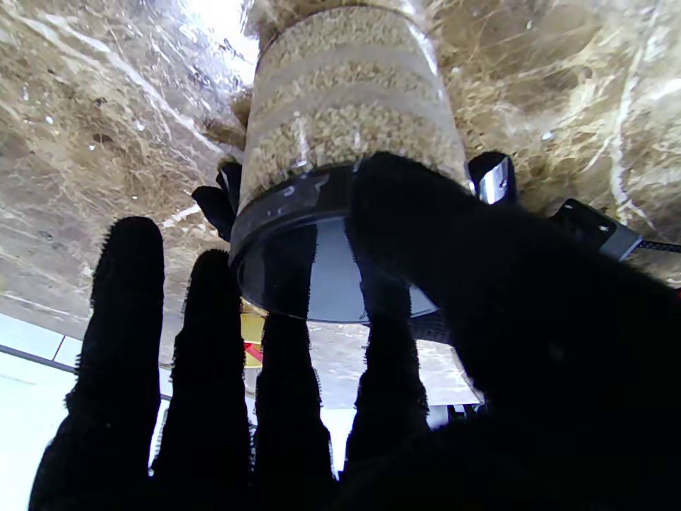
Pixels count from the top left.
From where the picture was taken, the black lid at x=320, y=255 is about 122 millimetres away.
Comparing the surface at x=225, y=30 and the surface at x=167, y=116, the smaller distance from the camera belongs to the surface at x=225, y=30.
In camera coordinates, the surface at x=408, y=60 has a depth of 141 millimetres.
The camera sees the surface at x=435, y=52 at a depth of 165 millimetres.
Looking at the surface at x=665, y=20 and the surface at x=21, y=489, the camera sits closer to the surface at x=665, y=20.
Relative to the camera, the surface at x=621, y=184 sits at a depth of 250 millimetres.
